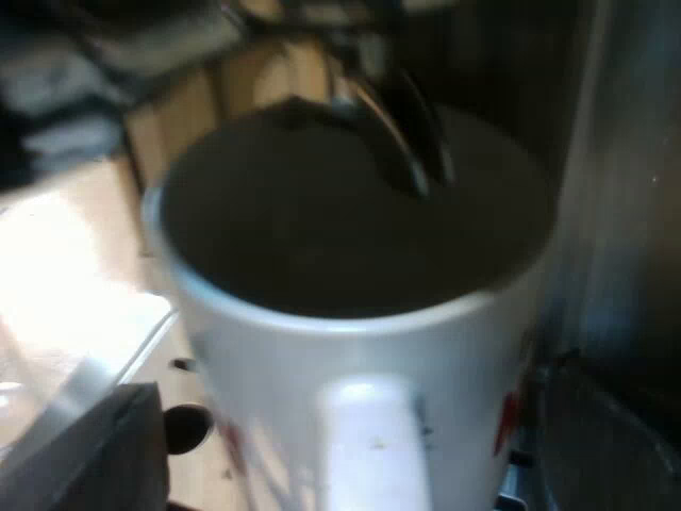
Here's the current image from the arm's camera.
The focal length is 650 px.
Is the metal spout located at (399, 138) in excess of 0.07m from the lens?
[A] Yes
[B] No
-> [A]
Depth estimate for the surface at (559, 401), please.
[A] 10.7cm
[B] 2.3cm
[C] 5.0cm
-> [A]
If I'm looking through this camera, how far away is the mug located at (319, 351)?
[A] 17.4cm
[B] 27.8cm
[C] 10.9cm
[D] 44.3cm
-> [C]
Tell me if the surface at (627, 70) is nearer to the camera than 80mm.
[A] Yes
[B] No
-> [B]
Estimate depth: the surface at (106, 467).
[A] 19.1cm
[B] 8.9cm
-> [B]
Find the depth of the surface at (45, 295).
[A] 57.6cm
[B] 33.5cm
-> [B]
